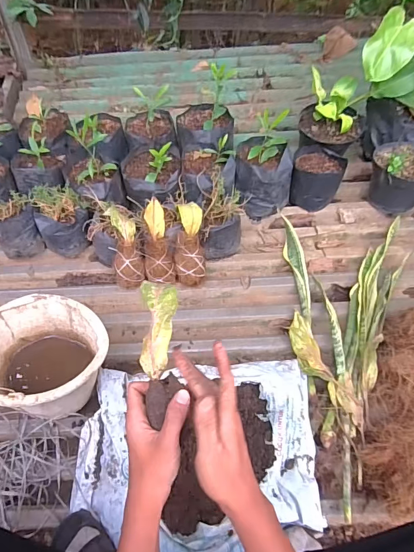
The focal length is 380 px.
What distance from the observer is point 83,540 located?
1.892 feet

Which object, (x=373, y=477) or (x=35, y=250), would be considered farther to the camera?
(x=35, y=250)

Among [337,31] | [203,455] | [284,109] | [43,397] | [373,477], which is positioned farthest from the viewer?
[337,31]

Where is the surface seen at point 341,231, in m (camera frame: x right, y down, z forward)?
(0.350, -0.112, 1.059)

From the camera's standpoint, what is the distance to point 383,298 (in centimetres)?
89.7

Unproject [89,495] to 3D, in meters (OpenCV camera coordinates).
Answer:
(-0.213, 0.398, 0.638)

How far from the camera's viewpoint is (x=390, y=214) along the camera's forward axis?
3.580 feet

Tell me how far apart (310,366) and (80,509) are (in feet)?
1.697

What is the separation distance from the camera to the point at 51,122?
1.084m

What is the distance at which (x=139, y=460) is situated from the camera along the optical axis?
390 millimetres

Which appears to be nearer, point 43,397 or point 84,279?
point 43,397

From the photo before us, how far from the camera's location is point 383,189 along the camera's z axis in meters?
1.028

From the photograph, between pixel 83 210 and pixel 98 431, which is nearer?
pixel 98 431

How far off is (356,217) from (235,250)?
0.356 m

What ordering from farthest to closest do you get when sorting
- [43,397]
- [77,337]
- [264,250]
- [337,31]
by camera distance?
[337,31] → [264,250] → [77,337] → [43,397]

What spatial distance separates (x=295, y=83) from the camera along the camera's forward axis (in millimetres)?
1482

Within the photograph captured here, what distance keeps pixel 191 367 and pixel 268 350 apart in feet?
1.441

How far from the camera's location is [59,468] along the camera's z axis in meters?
0.675

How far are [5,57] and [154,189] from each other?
1082 mm

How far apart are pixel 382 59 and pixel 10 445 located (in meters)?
1.183

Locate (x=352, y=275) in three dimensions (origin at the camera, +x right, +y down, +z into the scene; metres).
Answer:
(0.348, 0.003, 0.966)

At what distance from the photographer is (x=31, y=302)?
0.714 meters

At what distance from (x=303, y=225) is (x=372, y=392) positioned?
50.8 centimetres
